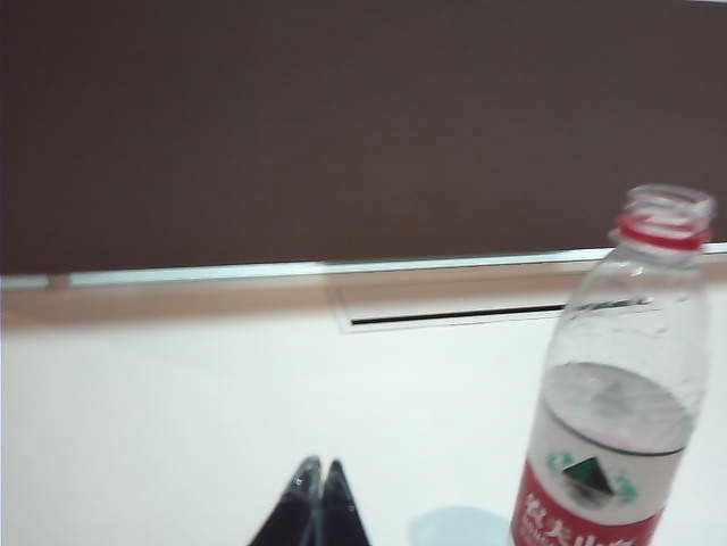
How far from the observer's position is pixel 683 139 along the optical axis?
679 millimetres

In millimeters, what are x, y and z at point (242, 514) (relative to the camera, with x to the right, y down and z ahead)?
(-82, 150, 324)

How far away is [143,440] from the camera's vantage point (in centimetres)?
38.0

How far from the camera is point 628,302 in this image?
0.20 m

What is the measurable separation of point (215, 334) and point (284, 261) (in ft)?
0.48

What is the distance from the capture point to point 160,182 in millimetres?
559

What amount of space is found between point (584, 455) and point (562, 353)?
4.3 cm

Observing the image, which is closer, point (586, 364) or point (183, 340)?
point (586, 364)

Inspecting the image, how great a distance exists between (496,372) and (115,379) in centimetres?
34.0

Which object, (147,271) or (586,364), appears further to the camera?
(147,271)

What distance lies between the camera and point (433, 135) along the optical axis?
0.60m

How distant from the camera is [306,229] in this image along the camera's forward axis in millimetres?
621

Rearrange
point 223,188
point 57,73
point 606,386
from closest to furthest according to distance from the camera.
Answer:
1. point 606,386
2. point 57,73
3. point 223,188

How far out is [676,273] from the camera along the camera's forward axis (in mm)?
195

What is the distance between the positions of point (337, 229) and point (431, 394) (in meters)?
0.26

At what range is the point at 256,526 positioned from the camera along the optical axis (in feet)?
1.04

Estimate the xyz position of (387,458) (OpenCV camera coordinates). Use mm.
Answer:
(11, 133, 374)

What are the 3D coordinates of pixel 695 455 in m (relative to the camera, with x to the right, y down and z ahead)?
(0.244, 0.137, 0.391)

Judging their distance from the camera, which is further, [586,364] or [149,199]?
[149,199]

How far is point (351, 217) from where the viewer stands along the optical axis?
62.8cm

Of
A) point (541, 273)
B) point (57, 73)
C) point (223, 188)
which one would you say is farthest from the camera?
point (541, 273)

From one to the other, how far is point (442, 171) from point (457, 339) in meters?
0.21

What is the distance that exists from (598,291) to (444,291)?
0.42 metres
